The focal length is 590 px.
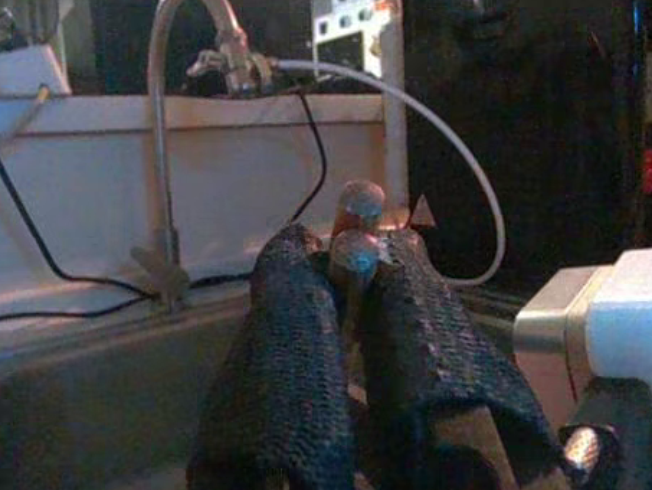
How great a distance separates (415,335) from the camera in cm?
7.0

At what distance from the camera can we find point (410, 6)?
701 millimetres

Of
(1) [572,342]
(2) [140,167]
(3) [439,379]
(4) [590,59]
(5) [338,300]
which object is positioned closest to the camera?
(3) [439,379]

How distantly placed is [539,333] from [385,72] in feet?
2.240

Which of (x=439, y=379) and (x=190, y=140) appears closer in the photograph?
(x=439, y=379)

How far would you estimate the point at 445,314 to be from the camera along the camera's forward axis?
0.244ft

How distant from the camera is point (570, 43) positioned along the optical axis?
56.9cm

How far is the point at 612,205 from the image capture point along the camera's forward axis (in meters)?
0.573

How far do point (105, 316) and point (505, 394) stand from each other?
617mm

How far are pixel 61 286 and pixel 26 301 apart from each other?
1.53 inches

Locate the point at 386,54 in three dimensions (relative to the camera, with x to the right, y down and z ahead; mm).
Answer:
(80, -251, 748)

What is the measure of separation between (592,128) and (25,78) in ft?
1.810

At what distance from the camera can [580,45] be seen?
1.841 feet

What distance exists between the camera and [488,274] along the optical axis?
639 millimetres

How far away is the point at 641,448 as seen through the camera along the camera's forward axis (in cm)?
10.4

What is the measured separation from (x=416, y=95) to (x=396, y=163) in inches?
3.65

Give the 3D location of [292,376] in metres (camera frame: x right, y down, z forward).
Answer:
(-0.004, 0.014, 0.062)

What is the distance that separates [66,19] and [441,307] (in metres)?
0.857

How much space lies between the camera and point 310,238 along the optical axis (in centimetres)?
9.5

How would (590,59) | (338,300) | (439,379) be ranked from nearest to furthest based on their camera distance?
(439,379) < (338,300) < (590,59)

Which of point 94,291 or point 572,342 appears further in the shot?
point 94,291

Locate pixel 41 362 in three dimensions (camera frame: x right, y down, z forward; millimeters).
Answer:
(-261, 108, 518)

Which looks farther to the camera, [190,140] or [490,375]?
[190,140]
